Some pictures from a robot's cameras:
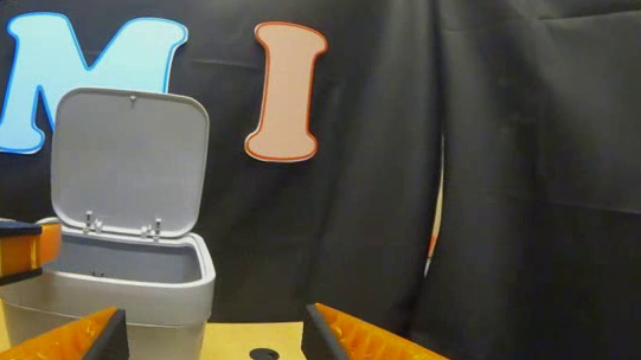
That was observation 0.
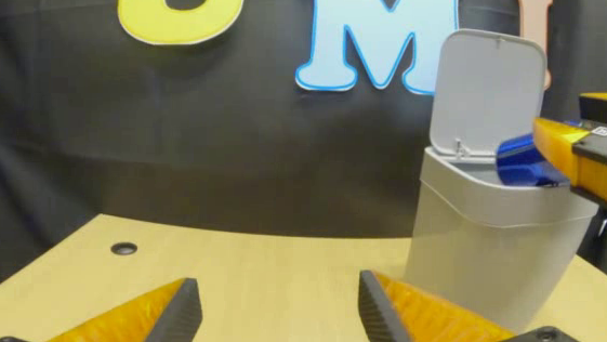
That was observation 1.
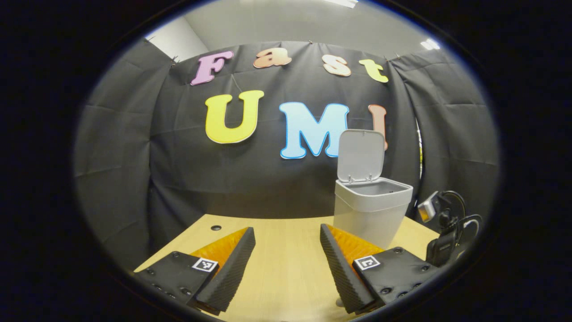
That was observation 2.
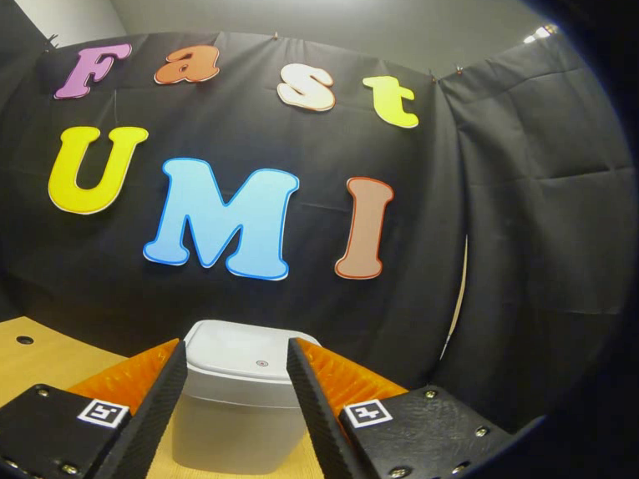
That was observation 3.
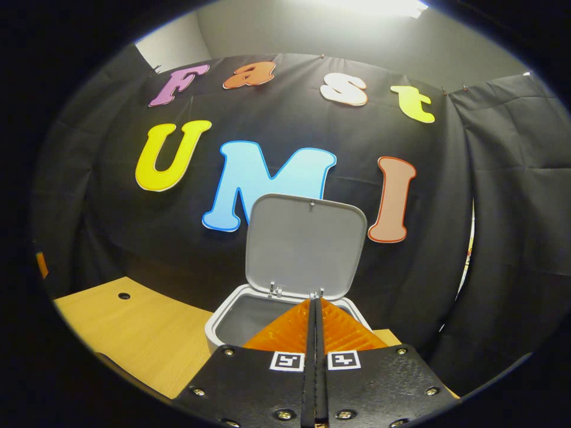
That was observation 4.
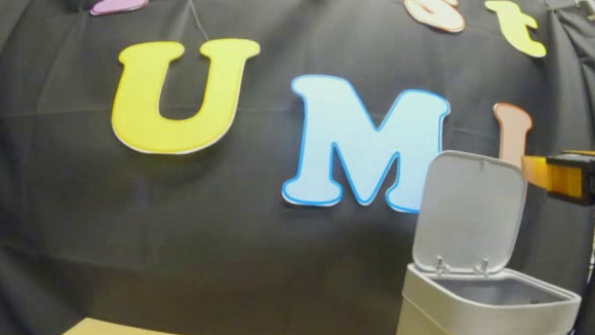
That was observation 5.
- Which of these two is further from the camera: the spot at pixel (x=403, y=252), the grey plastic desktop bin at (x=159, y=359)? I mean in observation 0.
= spot at pixel (x=403, y=252)
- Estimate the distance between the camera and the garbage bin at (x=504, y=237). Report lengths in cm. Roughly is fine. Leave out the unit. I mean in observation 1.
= 33
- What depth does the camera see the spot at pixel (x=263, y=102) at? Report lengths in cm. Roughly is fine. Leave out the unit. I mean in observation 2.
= 68
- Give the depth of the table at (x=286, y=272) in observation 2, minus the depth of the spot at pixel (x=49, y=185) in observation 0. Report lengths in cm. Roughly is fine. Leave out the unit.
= -21
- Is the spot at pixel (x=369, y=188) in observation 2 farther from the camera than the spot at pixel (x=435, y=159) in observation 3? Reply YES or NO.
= NO
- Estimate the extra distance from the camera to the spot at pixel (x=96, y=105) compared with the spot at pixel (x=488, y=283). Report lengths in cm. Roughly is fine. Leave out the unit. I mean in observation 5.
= 22
